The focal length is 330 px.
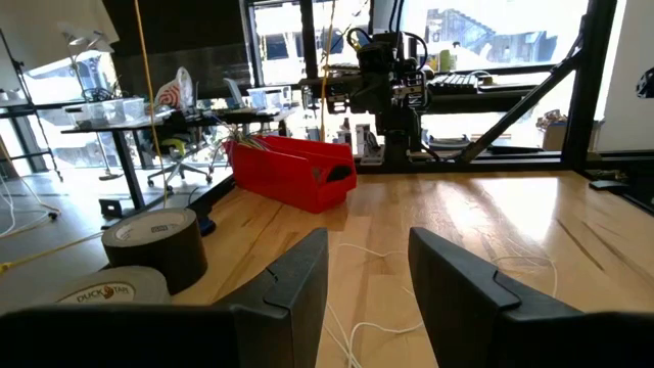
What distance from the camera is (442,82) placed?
1126 millimetres

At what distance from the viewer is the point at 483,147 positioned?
72.5 cm

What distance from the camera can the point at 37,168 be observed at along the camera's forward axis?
144.79 inches

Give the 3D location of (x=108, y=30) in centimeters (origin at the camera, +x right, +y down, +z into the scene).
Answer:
(-237.4, -168.8, 351.1)

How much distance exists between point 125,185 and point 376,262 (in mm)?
3671

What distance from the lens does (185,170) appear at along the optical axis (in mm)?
3406

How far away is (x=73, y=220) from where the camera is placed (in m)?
2.799

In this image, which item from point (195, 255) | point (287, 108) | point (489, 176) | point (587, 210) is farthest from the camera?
point (287, 108)

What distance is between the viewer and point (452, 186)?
66.2cm

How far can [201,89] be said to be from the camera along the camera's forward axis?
3.510 meters

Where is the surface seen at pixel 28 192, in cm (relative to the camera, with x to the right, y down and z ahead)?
(-322.5, 5.8, 349.4)

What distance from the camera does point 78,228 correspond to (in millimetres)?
2630

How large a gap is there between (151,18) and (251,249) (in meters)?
3.867

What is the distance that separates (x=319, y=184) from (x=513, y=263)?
307 millimetres

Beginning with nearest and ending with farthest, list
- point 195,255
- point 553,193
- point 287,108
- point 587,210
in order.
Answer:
point 195,255, point 587,210, point 553,193, point 287,108

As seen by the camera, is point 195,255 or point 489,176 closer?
point 195,255

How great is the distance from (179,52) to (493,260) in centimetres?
384.8

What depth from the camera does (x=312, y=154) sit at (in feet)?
2.157

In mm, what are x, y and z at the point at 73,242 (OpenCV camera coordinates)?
(-1865, 403, 2374)

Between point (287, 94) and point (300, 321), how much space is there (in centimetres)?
275.6

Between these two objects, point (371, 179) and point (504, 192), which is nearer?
point (504, 192)

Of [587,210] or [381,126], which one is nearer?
[587,210]

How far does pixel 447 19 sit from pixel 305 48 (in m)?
2.153
